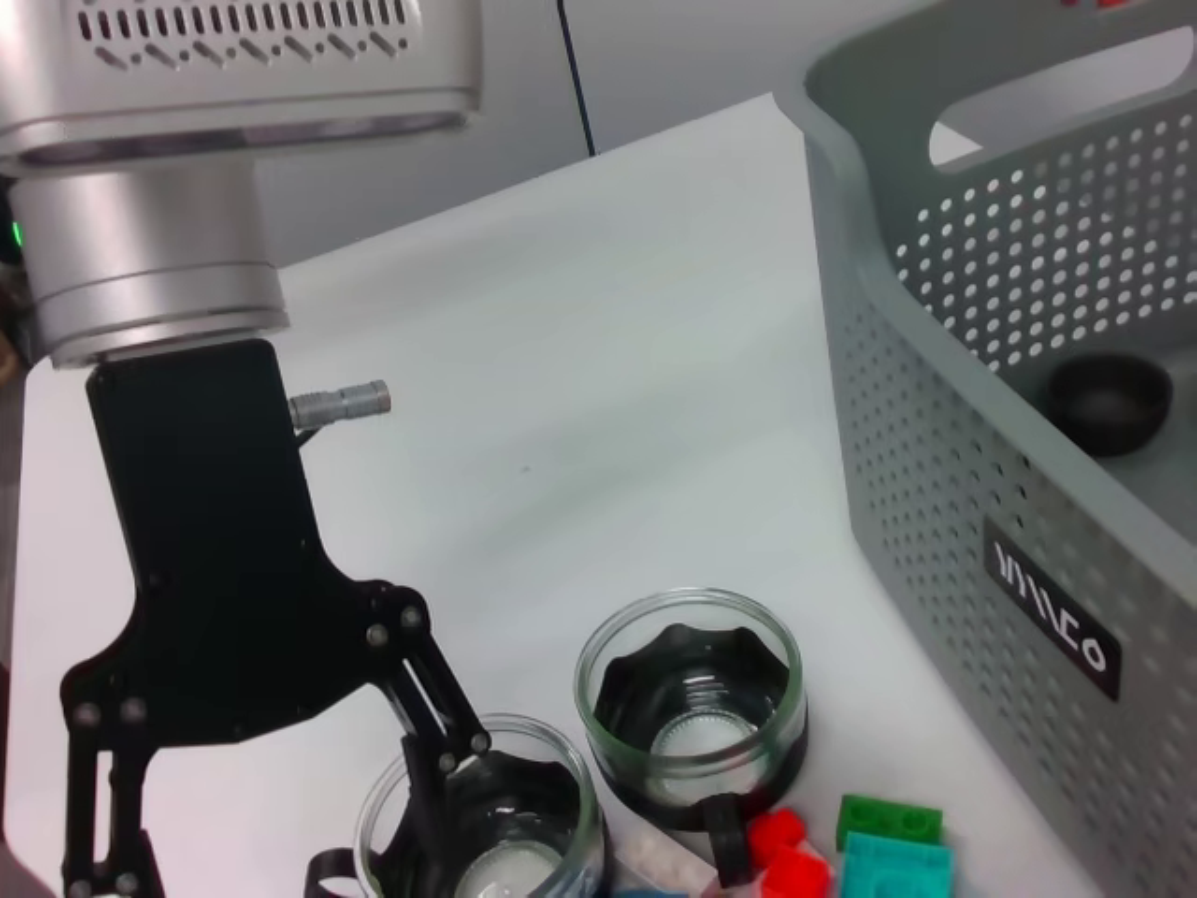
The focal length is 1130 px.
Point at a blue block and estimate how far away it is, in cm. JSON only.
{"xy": [883, 869], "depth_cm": 35.1}
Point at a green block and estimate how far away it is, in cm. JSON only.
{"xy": [863, 814], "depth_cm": 36.9}
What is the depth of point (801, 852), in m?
0.36
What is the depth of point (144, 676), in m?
0.27
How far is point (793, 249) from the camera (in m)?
0.66
